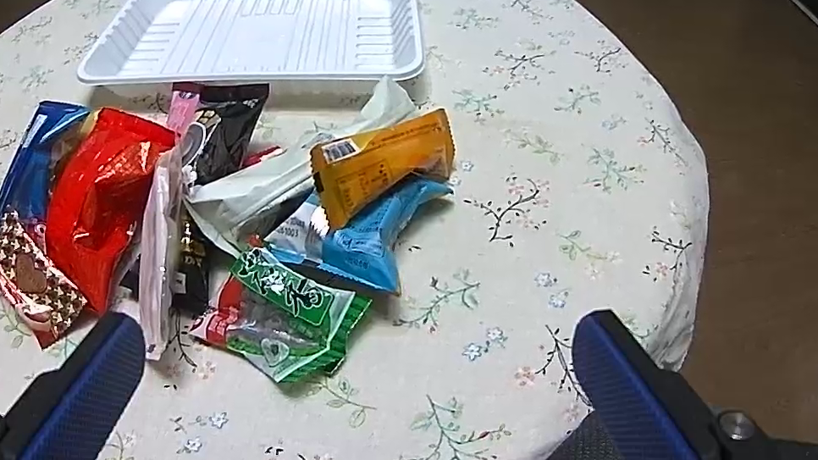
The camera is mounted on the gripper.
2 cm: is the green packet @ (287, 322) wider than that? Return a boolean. True
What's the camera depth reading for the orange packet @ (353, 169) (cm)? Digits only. 26.1
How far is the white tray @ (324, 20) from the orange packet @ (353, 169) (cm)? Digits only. 26.5
